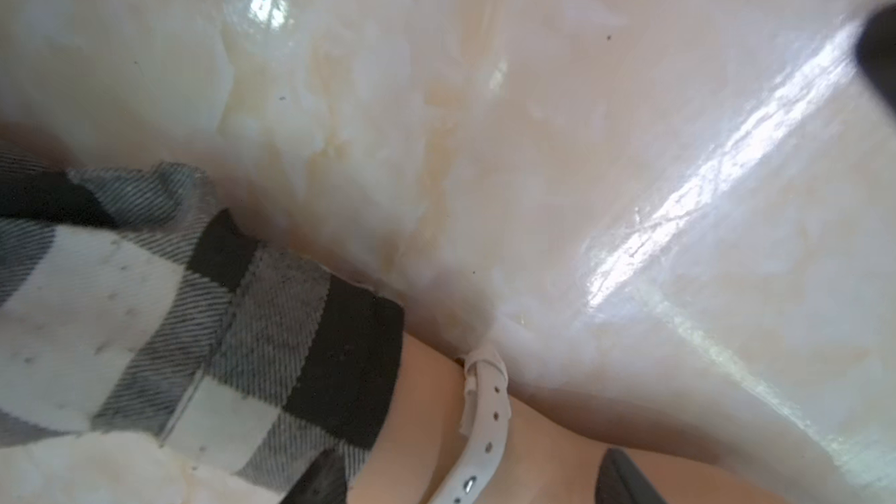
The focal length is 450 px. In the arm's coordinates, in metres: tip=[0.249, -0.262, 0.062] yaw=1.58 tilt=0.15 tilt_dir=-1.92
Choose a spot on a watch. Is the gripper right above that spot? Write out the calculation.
Watch: pixel (482, 442)
Spot straight below the gripper: (501, 319)
Offset right in the image ≈ -0.002 m
Offset up in the image ≈ -0.013 m
Image right, in the arm's axes = (cos(yaw), sin(yaw)) = (cos(1.58), sin(1.58)) = (-0.009, 1.000)
Image up, in the arm's axes = (-sin(yaw), cos(yaw)) = (-1.000, -0.009)
Move = offset right × image right + offset up × image up = -0.002 × (-0.009, 1.000) + (-0.013) × (-1.000, -0.009) = (0.013, -0.002) m
New position = tip + move = (0.249, -0.262) + (0.013, -0.002) = (0.262, -0.264) m
Length of the move = √(0.013² + (-0.002)²) = 0.013 m
Lined up (within 0.02 m)? 0.013 < 0.02, so yes
